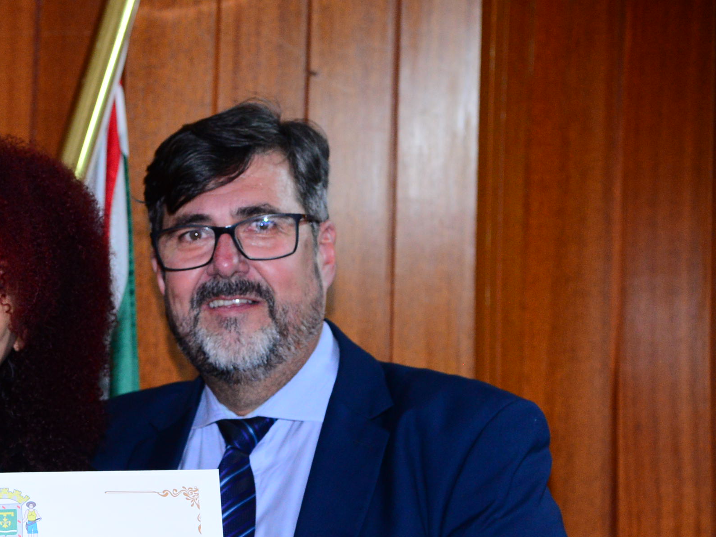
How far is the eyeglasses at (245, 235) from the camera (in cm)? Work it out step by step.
Edge pixels: (155, 250), (298, 233)
Real span: about 13.5 cm
Span in the image = sqrt((298 - 155)^2 + (250 - 233)^2) = 144 px
Focal length: about 2820 px
Depth = focal length * real span / span in the image = 2820 * 13.5 / 144 = 264.4 cm
